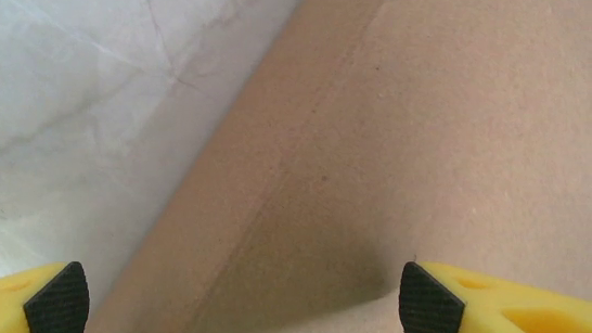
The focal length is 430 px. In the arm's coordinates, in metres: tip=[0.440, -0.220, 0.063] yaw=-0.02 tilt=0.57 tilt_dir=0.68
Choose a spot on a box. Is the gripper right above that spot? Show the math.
Box: at (429, 79)
Where the gripper would land: (242, 285)
Gap right in the image ≈ 0.045 m
Gap up in the image ≈ 0.044 m
Image right, in the arm's axes = (cos(yaw), sin(yaw)) = (cos(-0.02), sin(-0.02)) = (1.000, -0.020)
Image up, in the arm's axes = (-sin(yaw), cos(yaw)) = (0.020, 1.000)
Move = gap right × image right + gap up × image up = 0.045 × (1.000, -0.020) + 0.044 × (0.020, 1.000) = (0.046, 0.043) m
New position = tip + move = (0.440, -0.220) + (0.046, 0.043) = (0.486, -0.177) m
Distance to move = √(0.046² + 0.043²) = 0.063 m
Lined up (within 0.02 m)? 0.063 ≥ 0.02, so no
